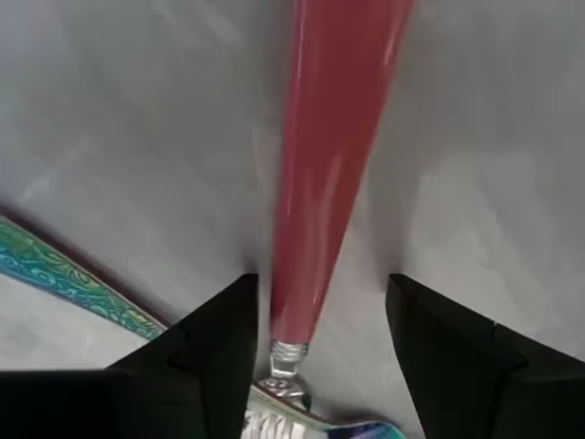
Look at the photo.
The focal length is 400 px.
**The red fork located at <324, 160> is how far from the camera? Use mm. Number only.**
86

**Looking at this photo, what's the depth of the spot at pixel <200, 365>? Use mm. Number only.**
60

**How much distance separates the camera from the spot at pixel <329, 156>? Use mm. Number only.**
86

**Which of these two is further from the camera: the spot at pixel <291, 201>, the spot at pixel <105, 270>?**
spot at pixel <105, 270>

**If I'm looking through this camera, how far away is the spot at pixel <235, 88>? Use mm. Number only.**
89

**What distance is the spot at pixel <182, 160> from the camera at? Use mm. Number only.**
102

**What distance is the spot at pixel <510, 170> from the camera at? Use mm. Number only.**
95

